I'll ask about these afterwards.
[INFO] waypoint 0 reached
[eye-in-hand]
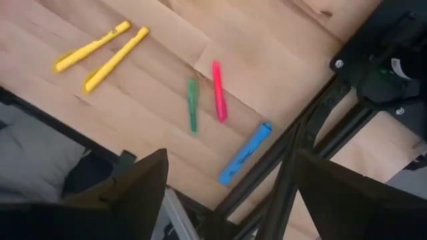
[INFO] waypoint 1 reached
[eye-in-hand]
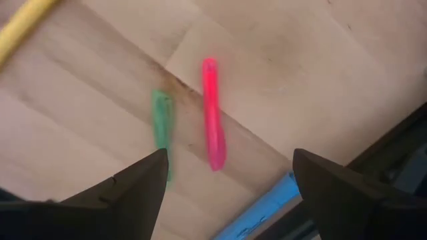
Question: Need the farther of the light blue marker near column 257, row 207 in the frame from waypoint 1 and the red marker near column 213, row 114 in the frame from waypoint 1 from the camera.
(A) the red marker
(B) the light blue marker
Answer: B

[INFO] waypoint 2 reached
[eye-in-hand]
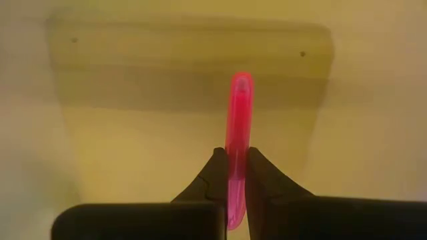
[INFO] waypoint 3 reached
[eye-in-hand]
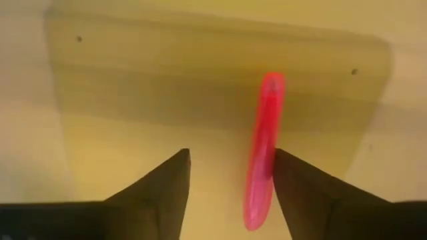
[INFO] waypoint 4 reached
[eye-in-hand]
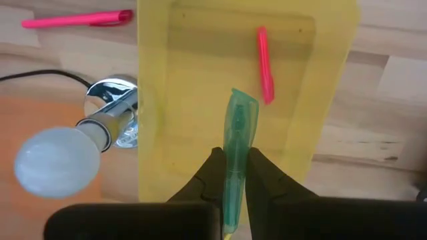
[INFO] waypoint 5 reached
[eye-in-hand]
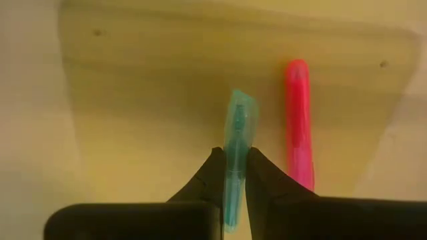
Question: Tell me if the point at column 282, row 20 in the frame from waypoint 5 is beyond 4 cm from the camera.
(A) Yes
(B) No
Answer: A

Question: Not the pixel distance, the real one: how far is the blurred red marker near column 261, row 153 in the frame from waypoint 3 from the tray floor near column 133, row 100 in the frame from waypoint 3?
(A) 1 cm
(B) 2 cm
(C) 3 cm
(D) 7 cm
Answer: D

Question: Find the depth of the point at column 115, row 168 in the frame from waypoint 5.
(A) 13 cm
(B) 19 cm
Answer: A

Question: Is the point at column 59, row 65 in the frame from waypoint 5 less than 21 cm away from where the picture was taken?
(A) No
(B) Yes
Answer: B

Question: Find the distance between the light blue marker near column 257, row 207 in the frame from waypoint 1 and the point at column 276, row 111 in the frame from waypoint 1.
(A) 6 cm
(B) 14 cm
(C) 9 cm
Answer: C

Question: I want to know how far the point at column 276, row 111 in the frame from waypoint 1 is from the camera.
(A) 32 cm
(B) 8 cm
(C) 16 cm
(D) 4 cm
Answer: C

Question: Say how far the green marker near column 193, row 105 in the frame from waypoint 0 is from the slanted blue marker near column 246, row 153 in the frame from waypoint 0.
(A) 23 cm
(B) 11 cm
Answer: B

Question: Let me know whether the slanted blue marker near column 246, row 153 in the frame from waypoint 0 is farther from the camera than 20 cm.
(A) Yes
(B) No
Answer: A

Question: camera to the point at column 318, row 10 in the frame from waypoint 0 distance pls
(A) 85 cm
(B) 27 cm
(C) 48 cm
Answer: B

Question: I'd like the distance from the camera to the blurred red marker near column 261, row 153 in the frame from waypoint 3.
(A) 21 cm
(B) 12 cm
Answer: B

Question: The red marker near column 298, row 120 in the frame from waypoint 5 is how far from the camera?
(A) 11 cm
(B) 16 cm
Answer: A

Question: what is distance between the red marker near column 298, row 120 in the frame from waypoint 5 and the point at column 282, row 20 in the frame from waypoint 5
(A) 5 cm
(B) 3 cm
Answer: A

